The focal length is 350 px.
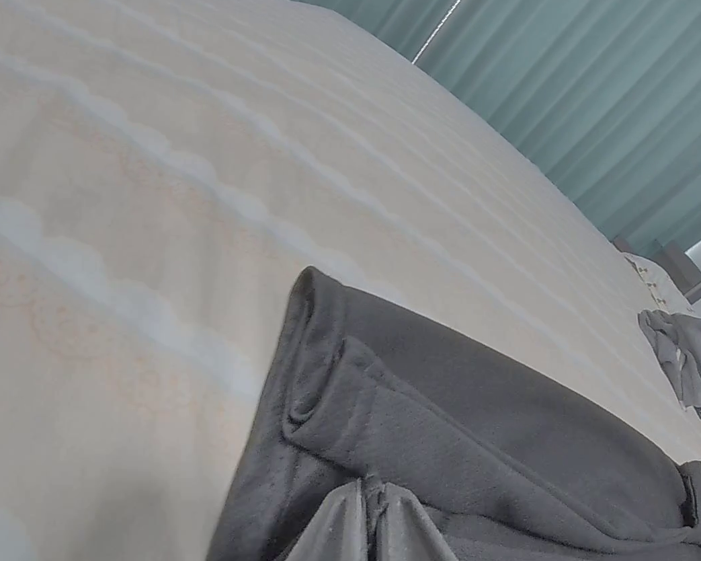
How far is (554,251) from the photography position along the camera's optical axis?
0.45 metres

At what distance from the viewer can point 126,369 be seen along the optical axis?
89mm

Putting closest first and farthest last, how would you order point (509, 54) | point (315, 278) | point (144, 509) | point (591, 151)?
1. point (144, 509)
2. point (315, 278)
3. point (509, 54)
4. point (591, 151)

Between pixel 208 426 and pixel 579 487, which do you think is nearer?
pixel 208 426

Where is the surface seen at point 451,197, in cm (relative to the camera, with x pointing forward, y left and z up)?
(32.3, -9.5, 8.1)

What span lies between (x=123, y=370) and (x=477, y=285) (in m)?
0.22

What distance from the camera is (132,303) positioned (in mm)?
102

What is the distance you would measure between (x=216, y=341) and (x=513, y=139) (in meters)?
1.64

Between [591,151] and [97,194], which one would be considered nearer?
[97,194]

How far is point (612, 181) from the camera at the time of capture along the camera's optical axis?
4.541ft

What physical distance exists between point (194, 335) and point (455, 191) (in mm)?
303

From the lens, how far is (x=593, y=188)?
1431mm

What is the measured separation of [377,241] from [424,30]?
147.0 cm

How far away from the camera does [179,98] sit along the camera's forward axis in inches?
7.50

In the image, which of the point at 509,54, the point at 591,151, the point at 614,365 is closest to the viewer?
the point at 614,365

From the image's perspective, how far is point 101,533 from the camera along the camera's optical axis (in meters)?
0.06

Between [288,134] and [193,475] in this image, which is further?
[288,134]

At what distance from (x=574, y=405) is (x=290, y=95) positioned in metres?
0.32

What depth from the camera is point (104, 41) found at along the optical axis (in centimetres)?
19.6

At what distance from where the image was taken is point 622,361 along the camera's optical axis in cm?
34.9

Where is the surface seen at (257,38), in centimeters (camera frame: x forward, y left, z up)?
(35.1, 10.8, 27.5)

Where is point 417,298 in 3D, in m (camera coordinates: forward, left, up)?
(0.189, -0.036, -0.010)

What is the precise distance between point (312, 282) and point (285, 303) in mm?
14
